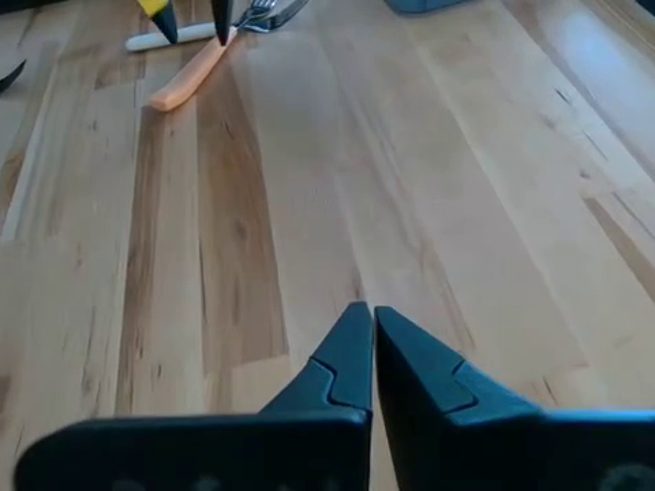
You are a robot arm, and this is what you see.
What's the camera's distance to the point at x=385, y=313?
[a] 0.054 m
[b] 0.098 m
b

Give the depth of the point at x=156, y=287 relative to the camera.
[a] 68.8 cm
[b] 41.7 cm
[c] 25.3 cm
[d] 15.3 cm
c

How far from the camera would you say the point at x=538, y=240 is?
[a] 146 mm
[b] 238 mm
b

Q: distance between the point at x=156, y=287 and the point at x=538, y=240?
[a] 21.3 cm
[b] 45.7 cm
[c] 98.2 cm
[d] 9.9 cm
a

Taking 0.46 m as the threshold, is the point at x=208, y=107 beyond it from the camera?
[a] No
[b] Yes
a

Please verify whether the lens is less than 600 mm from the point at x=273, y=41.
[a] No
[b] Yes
b

